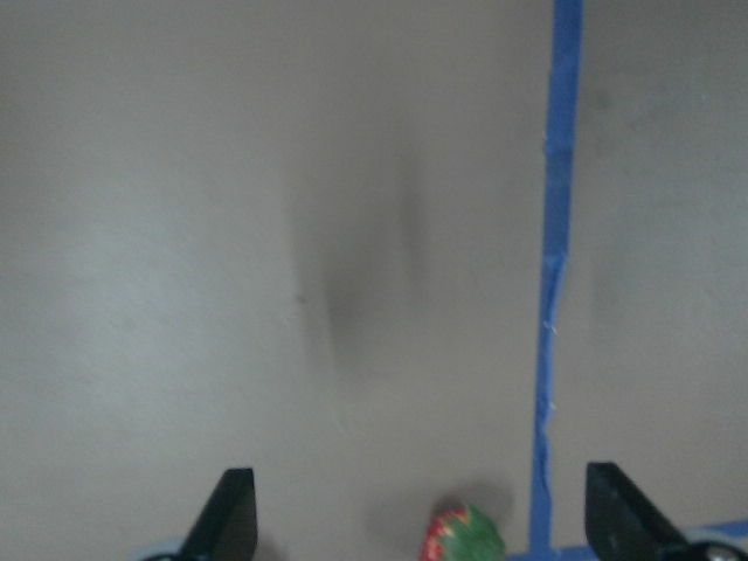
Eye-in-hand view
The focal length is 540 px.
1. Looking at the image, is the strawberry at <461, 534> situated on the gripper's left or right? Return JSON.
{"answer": "right"}
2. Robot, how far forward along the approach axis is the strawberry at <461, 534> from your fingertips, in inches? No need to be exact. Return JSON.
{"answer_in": 2}
